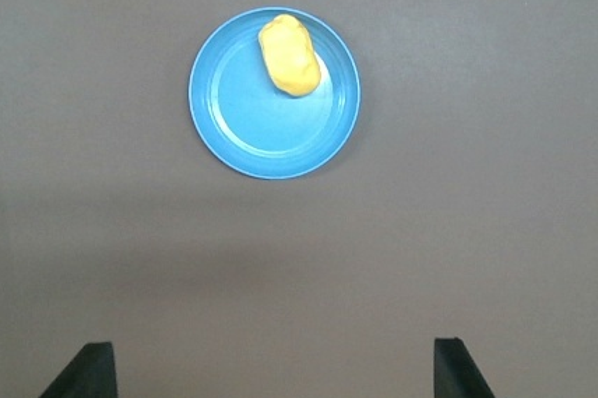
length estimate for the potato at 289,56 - 3.5 inches
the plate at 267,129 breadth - 7.8 inches
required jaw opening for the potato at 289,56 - 2.2 inches
